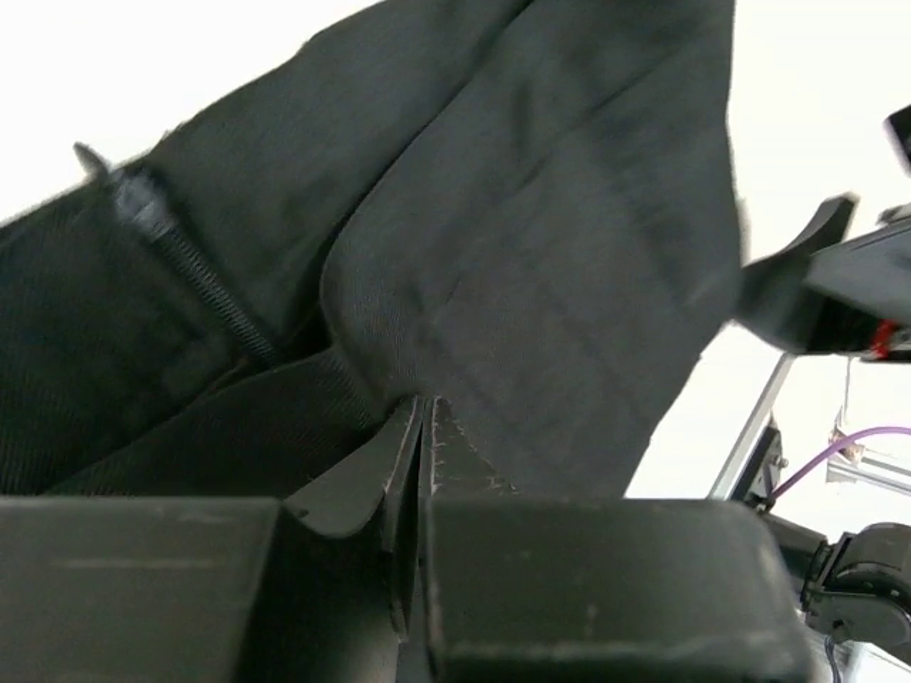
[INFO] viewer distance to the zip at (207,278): 111 millimeters.
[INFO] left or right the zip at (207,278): Left.
